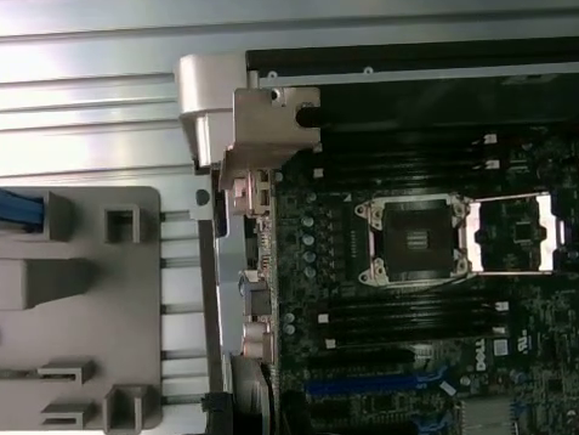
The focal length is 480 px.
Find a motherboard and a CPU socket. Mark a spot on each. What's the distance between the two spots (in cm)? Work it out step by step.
Motherboard: pixel (425, 264), depth ≈ 39.4 cm
CPU socket: pixel (416, 230), depth ≈ 39.3 cm
Offset in the image plane ≈ 2.9 cm
Depth offset = 39.4 − 39.3 = 0.1 cm
Distance = √(offset in the image plane² + depth offset²) = √(2.9² + 0.1²) = 2.9 cm
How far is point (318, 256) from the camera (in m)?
0.393
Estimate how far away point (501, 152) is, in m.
0.389
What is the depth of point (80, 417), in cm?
38.1
